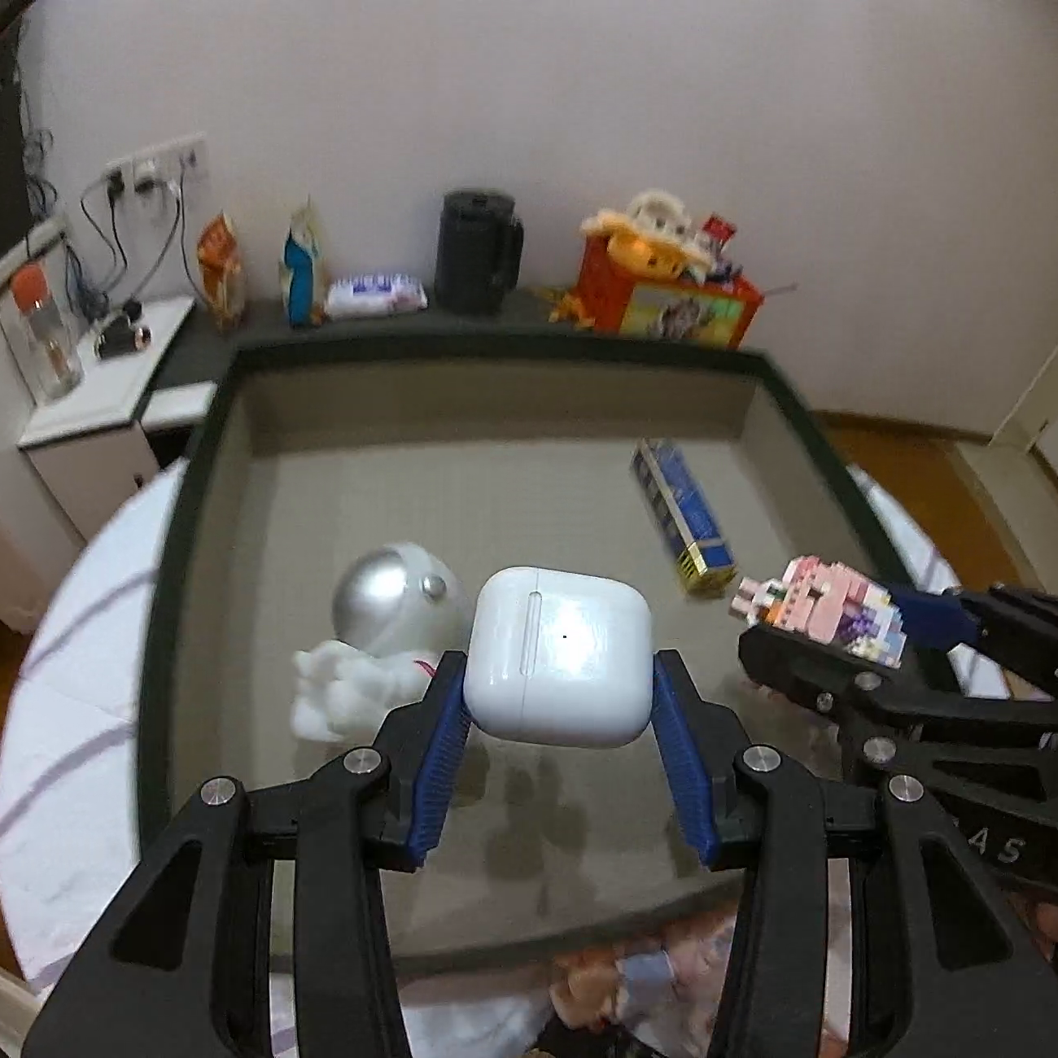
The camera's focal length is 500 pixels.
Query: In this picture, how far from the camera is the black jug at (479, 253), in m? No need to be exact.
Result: Approx. 0.77 m
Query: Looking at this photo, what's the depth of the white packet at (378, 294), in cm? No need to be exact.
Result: Approx. 83 cm
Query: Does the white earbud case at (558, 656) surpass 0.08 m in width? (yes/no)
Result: No
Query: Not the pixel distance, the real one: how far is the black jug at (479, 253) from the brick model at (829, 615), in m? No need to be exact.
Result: Approx. 0.84 m
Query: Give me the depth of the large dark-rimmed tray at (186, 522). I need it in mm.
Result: Approx. 140 mm
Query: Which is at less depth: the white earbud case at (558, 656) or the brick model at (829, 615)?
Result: The white earbud case
